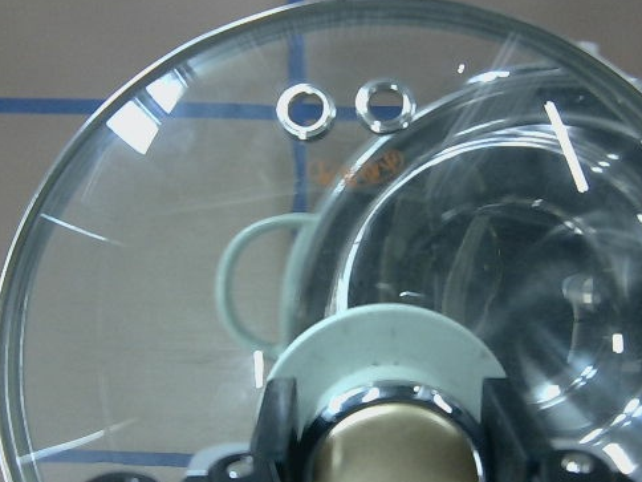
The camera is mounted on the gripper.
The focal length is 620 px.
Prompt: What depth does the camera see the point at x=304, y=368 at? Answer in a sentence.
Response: The z-distance from the camera to the point at x=304, y=368 is 152 mm.

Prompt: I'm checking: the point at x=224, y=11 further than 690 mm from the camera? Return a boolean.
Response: False

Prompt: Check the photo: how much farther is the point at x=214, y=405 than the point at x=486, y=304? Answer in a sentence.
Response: Behind the point at x=486, y=304, at a greater camera distance, sits the point at x=214, y=405, by 192 mm.

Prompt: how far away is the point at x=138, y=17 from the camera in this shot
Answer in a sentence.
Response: Seen from the camera, the point at x=138, y=17 lies at a depth of 400 mm.

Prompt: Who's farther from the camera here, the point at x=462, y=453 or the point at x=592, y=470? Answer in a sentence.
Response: Of the point at x=462, y=453 and the point at x=592, y=470, the one with the larger depth is the point at x=462, y=453.

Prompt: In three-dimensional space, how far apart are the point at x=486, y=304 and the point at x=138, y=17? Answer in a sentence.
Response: The 3D distance between the point at x=486, y=304 and the point at x=138, y=17 comes to 297 mm.

